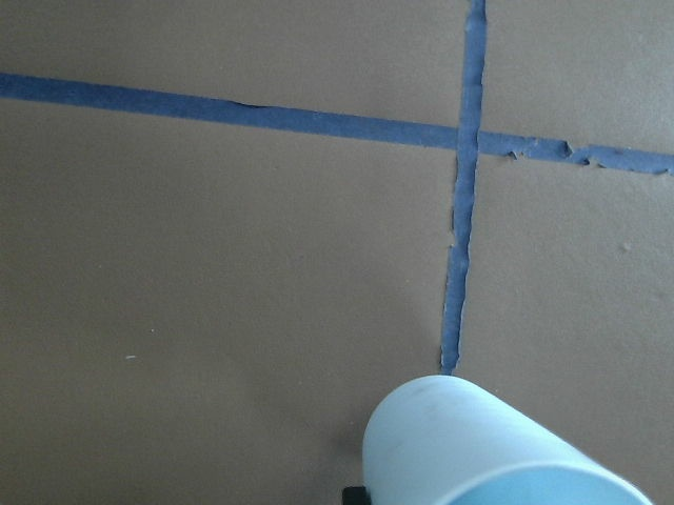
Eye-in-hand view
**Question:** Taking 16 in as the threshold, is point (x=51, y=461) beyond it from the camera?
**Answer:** no

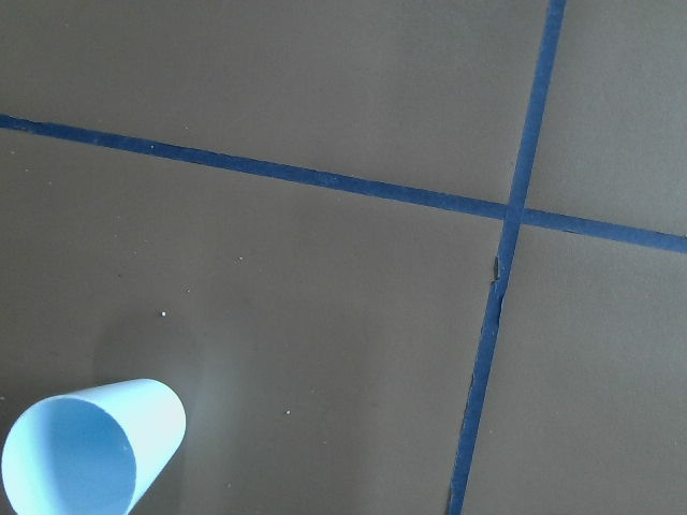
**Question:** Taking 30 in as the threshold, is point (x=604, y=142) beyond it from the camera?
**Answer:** no

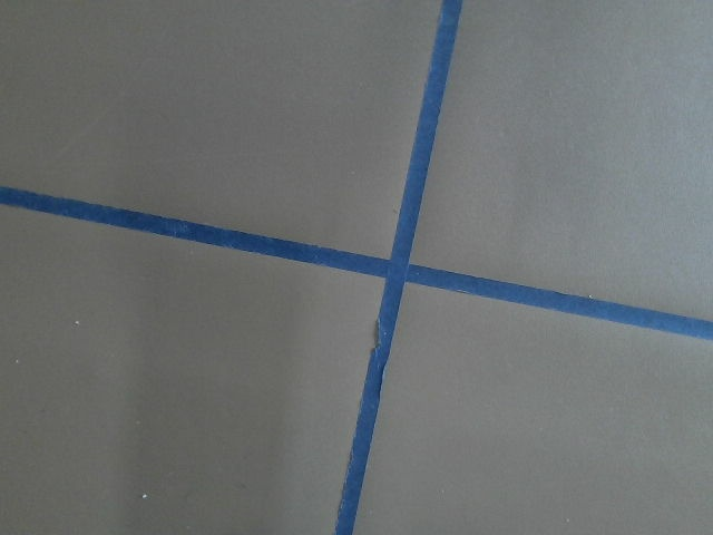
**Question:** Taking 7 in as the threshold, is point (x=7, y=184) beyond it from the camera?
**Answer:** yes

